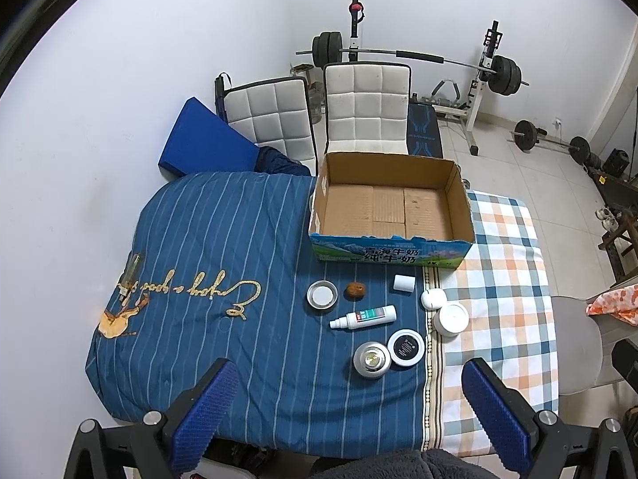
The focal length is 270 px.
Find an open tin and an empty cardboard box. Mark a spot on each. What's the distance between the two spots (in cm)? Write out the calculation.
Open tin: pixel (322, 294), depth: about 54.5 cm
Empty cardboard box: pixel (391, 209), depth: about 65.0 cm
Difference across the image: about 25.8 cm
Depth difference = 65.0 - 54.5 = 10.5 cm
Distance = sqrt(difference across the image^2 + depth difference^2) = sqrt(25.8^2 + 10.5^2) = 27.9 cm
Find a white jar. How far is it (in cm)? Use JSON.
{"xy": [453, 319], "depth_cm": 50.1}
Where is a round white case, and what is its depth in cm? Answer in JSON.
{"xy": [433, 299], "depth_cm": 54.0}
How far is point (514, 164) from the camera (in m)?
1.74
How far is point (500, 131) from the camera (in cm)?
194.0
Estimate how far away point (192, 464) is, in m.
0.07
